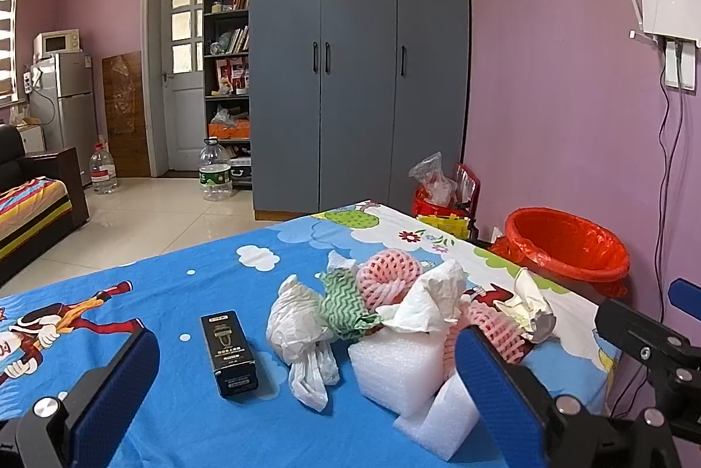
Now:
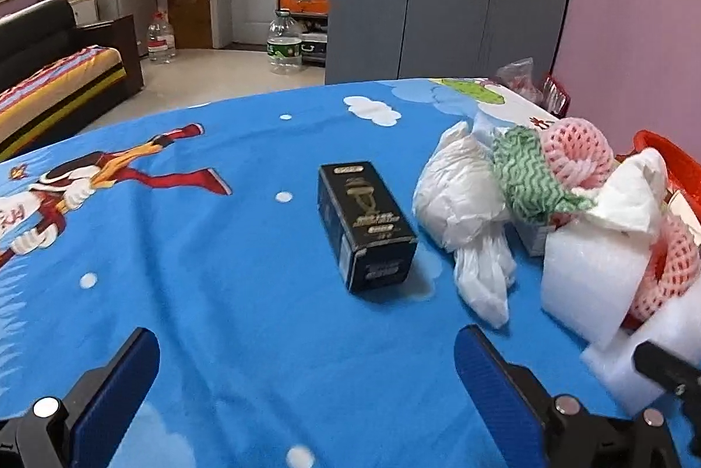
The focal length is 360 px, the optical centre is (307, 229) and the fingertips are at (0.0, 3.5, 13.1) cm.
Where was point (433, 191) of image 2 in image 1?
[273, 327]
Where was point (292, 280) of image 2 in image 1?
[188, 392]
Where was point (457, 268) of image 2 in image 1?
[291, 375]
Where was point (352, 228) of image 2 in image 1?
[213, 358]
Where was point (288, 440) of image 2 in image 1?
out of view
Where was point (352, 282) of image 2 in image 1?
[221, 390]
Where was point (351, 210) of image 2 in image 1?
[215, 346]
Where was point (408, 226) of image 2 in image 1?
[252, 353]
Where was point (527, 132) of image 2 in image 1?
[343, 272]
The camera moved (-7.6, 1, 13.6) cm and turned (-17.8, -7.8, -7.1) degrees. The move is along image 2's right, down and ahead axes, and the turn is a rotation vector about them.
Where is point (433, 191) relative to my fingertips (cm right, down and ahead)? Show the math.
Match in image 1: (273, 327)
Lens distortion: too large to triangulate
Depth by eye ≈ 23.0 cm
Right of the camera ≈ 8.5 cm
Down from the camera ≈ -2.6 cm
Offset = (right, down, depth) - fingertips = (8.5, -2.6, 23.0) - (0.0, 3.5, 13.1) = (8.5, -6.1, 9.9) cm
Between the fingers? no
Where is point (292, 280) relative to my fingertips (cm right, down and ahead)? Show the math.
Match in image 1: (188, 392)
Lens distortion: too large to triangulate
Depth by eye ≈ 22.3 cm
Right of the camera = (x - centre x) * depth / focal length = (292 - 307) * 22.3 / 360 = -0.9 cm
Down from the camera = (y - centre y) * depth / focal length = (280 - 229) * 22.3 / 360 = 3.2 cm
Offset = (right, down, depth) - fingertips = (-0.9, 3.2, 22.3) - (0.0, 3.5, 13.1) = (-0.9, -0.3, 9.2) cm
Between the fingers? no
